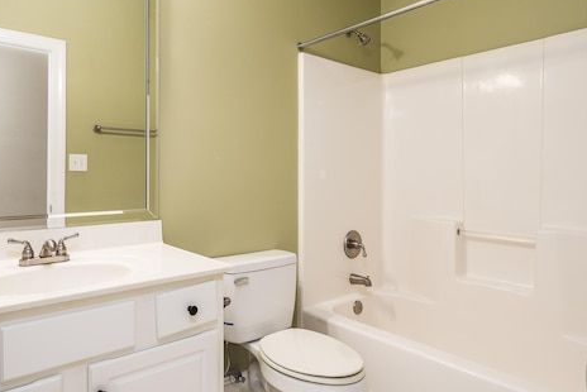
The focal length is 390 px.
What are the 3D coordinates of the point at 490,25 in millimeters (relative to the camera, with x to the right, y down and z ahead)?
(1104, -966, 2227)

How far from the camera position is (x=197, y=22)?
1.72 m

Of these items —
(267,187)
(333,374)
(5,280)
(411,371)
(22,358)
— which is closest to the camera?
(22,358)

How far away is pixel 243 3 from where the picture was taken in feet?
6.18

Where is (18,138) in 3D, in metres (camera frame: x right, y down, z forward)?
(-0.98, -0.20, 1.29)

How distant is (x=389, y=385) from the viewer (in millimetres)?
1759

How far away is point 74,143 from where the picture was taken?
142 centimetres

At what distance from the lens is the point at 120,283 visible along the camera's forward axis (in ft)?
3.39

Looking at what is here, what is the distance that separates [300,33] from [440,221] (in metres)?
1.37

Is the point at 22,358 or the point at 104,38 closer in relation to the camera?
the point at 22,358

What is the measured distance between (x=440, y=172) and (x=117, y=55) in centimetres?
189

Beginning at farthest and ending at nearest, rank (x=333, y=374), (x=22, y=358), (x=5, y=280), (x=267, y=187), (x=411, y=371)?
(x=267, y=187) → (x=411, y=371) → (x=333, y=374) → (x=5, y=280) → (x=22, y=358)

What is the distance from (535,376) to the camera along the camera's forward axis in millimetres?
2002

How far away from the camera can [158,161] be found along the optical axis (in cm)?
162

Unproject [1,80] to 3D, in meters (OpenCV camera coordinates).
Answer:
(-1.01, -0.40, 1.24)

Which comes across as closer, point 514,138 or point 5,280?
point 5,280

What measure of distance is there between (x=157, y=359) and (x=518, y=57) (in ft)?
7.30

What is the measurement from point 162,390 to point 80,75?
3.83 ft

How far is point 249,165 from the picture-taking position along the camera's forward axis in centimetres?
195

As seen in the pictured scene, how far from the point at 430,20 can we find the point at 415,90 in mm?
438

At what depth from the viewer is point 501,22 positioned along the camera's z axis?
2.19 meters

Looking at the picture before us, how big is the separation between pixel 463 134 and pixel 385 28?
940 millimetres

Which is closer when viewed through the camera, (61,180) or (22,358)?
(22,358)
